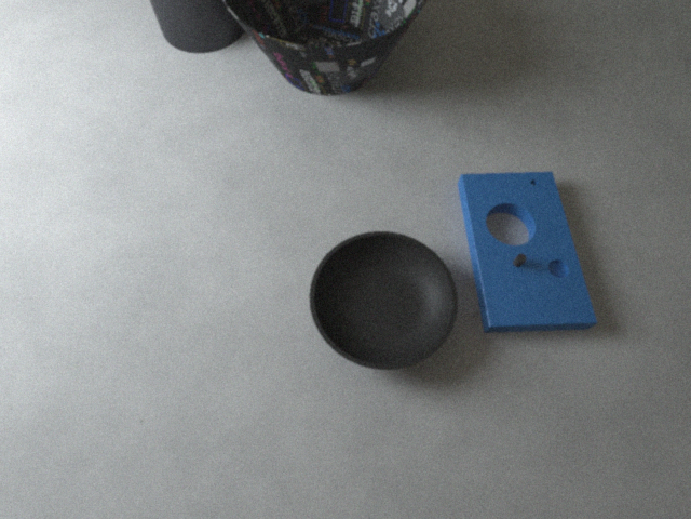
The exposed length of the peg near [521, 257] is 0.8 cm.
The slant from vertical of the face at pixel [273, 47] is 24°.
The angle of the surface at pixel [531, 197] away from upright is 90°.
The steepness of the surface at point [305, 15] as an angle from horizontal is 65°.
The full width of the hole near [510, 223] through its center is 3.4 cm.
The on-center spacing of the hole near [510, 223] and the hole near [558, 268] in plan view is 4.4 cm.
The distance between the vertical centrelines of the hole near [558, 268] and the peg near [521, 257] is 2.7 cm.
